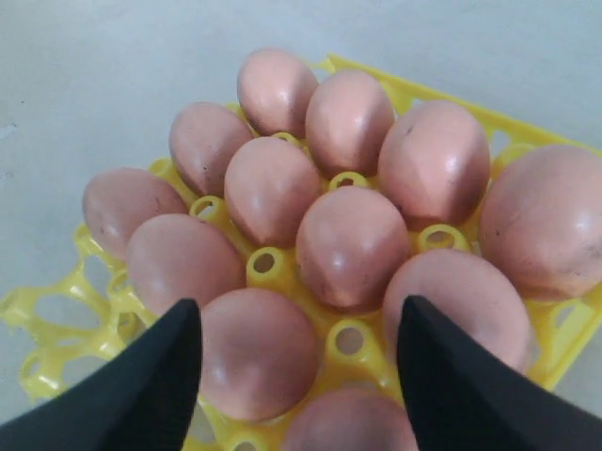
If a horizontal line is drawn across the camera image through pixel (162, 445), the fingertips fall above it.
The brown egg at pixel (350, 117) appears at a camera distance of 0.196m.
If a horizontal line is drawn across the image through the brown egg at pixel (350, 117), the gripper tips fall below it.
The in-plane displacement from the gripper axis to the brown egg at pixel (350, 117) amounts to 0.023m right and 0.039m up.
